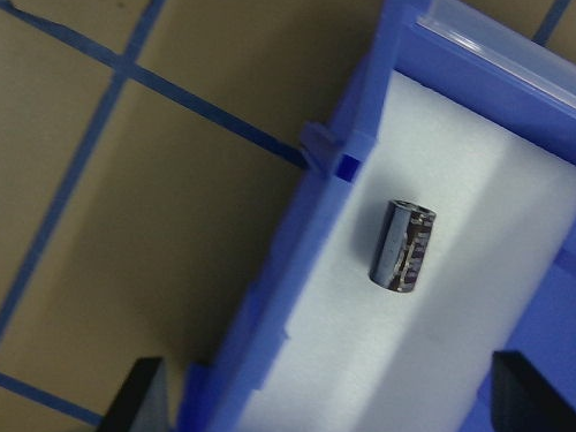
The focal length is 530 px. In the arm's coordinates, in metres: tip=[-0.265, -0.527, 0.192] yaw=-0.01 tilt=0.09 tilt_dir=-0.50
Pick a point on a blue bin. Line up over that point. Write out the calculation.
Blue bin: at (294, 273)
Where the gripper would land: (296, 270)
Error right in the picture ≈ -0.001 m
Error up in the picture ≈ -0.002 m
Picture right, in the arm's axes = (cos(yaw), sin(yaw)) = (cos(-0.01), sin(-0.01)) = (1.000, -0.010)
Picture up, in the arm's axes = (-sin(yaw), cos(yaw)) = (0.010, 1.000)
Move = error right · picture right + error up · picture up = -0.001 · (1.000, -0.010) + (-0.002) · (0.010, 1.000) = (-0.001, -0.002) m
New position = tip + move = (-0.265, -0.527) + (-0.001, -0.002) = (-0.266, -0.529) m
Length of the move = √((-0.001)² + (-0.002)²) = 0.002 m
Lined up already (within 0.02 m)? 0.002 < 0.02, so yes
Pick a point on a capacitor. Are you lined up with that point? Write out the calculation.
Capacitor: at (403, 245)
Where the gripper would land: (296, 270)
Error right in the picture ≈ 0.078 m
Error up in the picture ≈ -0.018 m, ignoring height (the point only appears above the landing spot because of the viewpoint)
Picture right, in the arm's axes = (cos(yaw), sin(yaw)) = (cos(-0.01), sin(-0.01)) = (1.000, -0.010)
Picture up, in the arm's axes = (-sin(yaw), cos(yaw)) = (0.010, 1.000)
Move = error right · picture right + error up · picture up = 0.078 · (1.000, -0.010) + (-0.018) · (0.010, 1.000) = (0.078, -0.019) m
New position = tip + move = (-0.265, -0.527) + (0.078, -0.019) = (-0.187, -0.546) m
Length of the move = √(0.078² + (-0.019)²) = 0.080 m
Lined up (within 0.02 m)? 0.080 ≥ 0.02, so no
